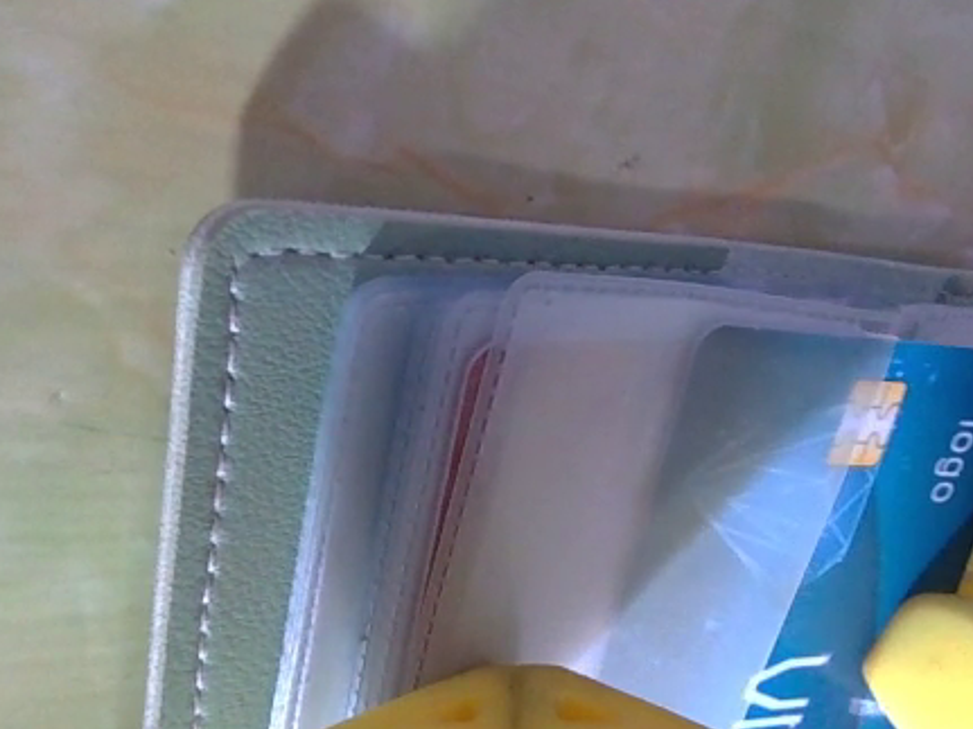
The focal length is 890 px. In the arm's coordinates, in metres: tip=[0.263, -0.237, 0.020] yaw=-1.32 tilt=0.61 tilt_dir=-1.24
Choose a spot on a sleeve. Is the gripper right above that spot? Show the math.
Sleeve: at (709, 484)
Where the gripper would land: (515, 658)
Error right in the picture ≈ 0.024 m
Error up in the picture ≈ 0.014 m
Picture right, in the arm's axes = (cos(yaw), sin(yaw)) = (cos(-1.32), sin(-1.32)) = (0.248, -0.969)
Picture up, in the arm's axes = (-sin(yaw), cos(yaw)) = (0.969, 0.248)
Move = error right × picture right + error up × picture up = 0.024 × (0.248, -0.969) + 0.014 × (0.969, 0.248) = (0.020, -0.020) m
New position = tip + move = (0.263, -0.237) + (0.020, -0.020) = (0.283, -0.257) m
Length of the move = √(0.020² + (-0.020)²) = 0.028 m
Lined up (within 0.02 m)? 0.028 ≥ 0.02, so no
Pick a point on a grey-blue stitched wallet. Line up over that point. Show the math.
Grey-blue stitched wallet: at (217, 517)
Where the gripper would land: (515, 658)
Error right in the picture ≈ -0.027 m
Error up in the picture ≈ 0.027 m
Picture right, in the arm's axes = (cos(yaw), sin(yaw)) = (cos(-1.32), sin(-1.32)) = (0.248, -0.969)
Picture up, in the arm's axes = (-sin(yaw), cos(yaw)) = (0.969, 0.248)
Move = error right × picture right + error up × picture up = -0.027 × (0.248, -0.969) + 0.027 × (0.969, 0.248) = (0.019, 0.033) m
New position = tip + move = (0.263, -0.237) + (0.019, 0.033) = (0.282, -0.204) m
Length of the move = √(0.019² + 0.033²) = 0.038 m
Lined up already (within 0.02 m)? 0.038 ≥ 0.02, so no
